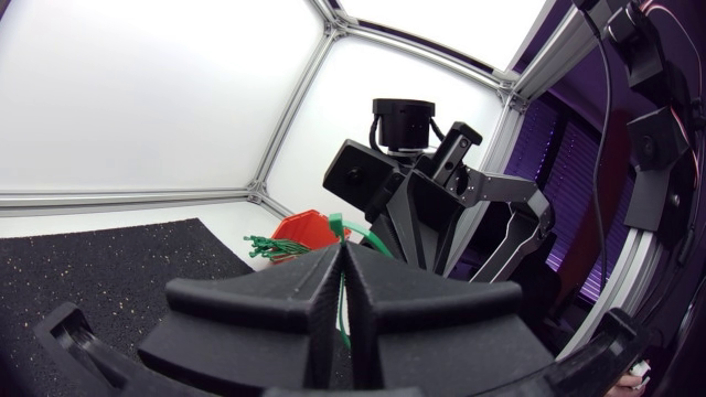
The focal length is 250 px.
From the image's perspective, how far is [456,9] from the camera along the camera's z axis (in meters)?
0.480

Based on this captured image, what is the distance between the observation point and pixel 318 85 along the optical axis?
898 mm

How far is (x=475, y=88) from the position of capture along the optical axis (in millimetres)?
722

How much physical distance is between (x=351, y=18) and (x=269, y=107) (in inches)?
17.56

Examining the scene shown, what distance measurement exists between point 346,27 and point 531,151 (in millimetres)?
2280

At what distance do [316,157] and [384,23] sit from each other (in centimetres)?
53.5

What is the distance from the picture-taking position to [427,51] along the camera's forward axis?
747 millimetres

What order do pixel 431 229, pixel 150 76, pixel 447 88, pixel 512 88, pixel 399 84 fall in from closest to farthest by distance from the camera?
pixel 431 229 < pixel 150 76 < pixel 512 88 < pixel 447 88 < pixel 399 84

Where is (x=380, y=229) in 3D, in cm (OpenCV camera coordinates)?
(2.6, 3.5, 17.1)

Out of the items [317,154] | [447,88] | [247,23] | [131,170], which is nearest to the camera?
[131,170]

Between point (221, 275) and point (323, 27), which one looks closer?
point (221, 275)

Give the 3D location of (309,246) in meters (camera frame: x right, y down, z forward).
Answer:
(-0.103, 0.207, 0.753)

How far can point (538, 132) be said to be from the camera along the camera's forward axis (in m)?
1.996

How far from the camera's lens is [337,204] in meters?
0.869

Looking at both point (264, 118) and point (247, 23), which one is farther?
point (264, 118)

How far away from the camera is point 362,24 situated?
2.692 ft

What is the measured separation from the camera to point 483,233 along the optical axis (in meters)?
1.489

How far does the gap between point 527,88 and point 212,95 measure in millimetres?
906

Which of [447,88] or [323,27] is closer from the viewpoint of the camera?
[447,88]

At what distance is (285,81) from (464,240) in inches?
31.93

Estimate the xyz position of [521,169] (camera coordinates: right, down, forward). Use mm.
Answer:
(1805, -107, 2064)

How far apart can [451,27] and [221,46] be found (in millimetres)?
632

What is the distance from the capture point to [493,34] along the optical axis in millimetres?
488
